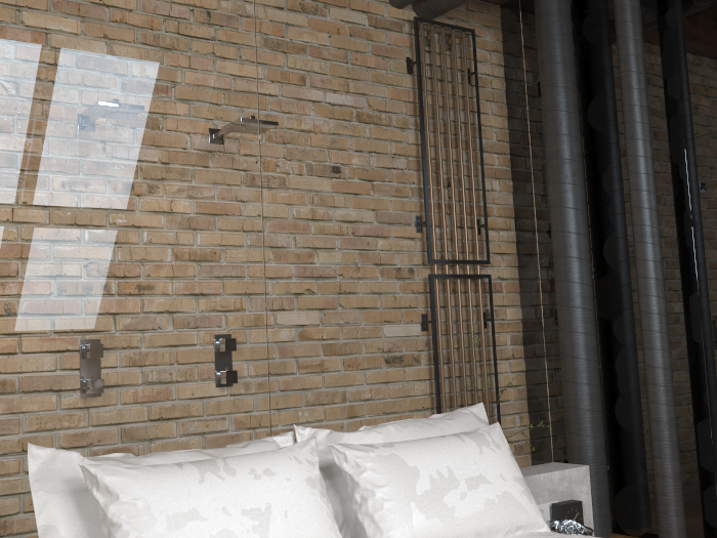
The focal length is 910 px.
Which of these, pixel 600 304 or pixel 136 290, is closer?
pixel 136 290

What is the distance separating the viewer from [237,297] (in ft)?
10.6

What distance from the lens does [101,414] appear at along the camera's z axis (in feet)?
9.64

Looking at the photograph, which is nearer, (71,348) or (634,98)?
(71,348)

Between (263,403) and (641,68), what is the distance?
2.62 meters

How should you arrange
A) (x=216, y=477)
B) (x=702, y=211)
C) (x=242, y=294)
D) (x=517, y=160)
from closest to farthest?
(x=216, y=477) → (x=242, y=294) → (x=517, y=160) → (x=702, y=211)

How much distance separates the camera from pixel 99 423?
2.93 metres

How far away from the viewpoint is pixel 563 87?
4893 mm

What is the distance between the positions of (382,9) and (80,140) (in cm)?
142

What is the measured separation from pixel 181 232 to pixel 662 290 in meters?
2.45

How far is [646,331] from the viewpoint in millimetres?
4394

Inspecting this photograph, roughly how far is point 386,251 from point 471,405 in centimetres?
75

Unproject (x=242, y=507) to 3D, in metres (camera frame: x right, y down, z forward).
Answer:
(-0.32, 0.65, 2.52)

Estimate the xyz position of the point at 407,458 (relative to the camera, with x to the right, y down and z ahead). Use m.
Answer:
(0.16, 0.61, 2.93)

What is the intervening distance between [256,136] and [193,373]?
2.92 ft

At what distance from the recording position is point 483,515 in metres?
2.93

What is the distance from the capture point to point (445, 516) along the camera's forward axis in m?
2.85

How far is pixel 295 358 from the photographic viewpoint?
3351 mm

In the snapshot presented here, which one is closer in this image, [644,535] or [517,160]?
[517,160]

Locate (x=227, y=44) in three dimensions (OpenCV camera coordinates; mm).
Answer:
(-476, -820, 3327)

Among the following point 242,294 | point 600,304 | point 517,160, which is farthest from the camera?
point 600,304

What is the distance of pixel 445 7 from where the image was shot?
395 cm

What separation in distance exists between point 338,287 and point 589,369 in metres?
1.87
